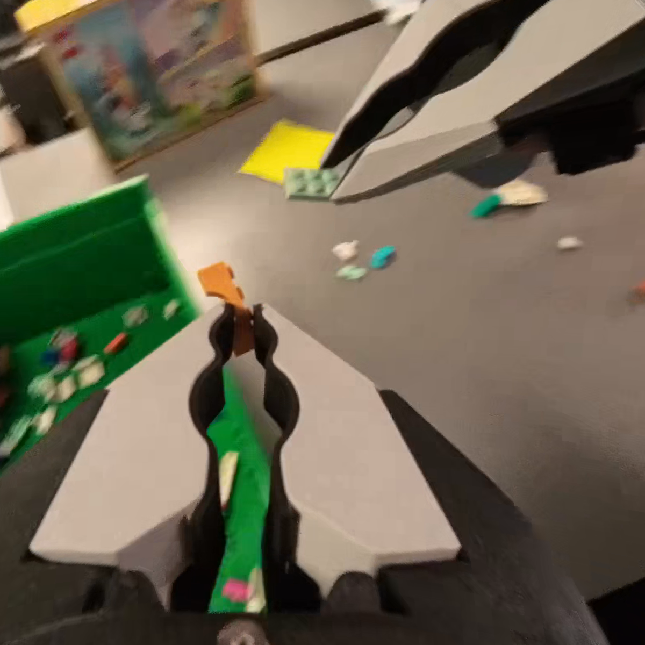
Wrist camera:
Please compare pixel column 364, row 312 and pixel column 67, row 538 and say which is nearer to the camera. -> pixel column 67, row 538
Of pixel column 4, row 262 and pixel column 486, row 115, is the latter farther from the camera? True or false? -> false
Pixel column 484, row 494 or pixel column 260, row 586: which one is nearer the camera? -> pixel column 484, row 494
Given 70 cm, is pixel column 465, row 415 nearer the camera than that? True or false? -> true
